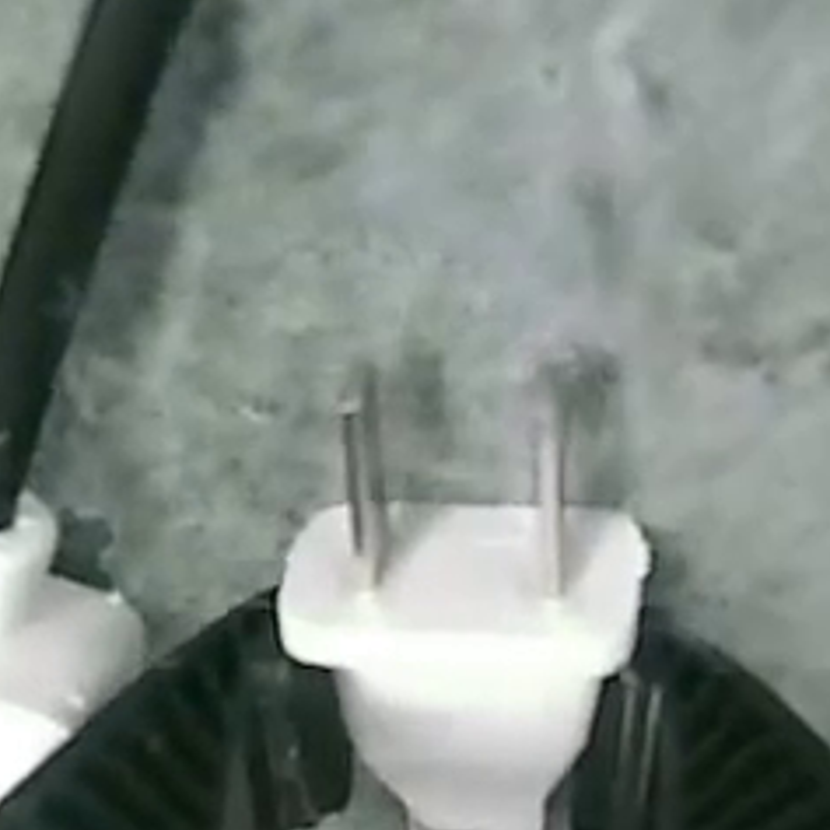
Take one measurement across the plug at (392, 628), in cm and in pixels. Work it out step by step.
Actual span ~ 2.3 cm
Opposite edges: (280, 590), (597, 700)
Span in the image = sqrt((597 - 280)**2 + (700 - 590)**2) = 336 px
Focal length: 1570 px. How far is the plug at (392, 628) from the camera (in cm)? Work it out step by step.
Distance from the camera = focal length * actual span / span in the image = 1570 * 2.3 / 336 = 10.7 cm
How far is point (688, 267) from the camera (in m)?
0.105
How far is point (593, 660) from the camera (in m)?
0.105
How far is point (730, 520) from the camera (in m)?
0.115
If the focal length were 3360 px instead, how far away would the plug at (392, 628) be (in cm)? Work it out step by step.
Distance from the camera = focal length * actual span / span in the image = 3360 * 2.3 / 336 = 23.0 cm
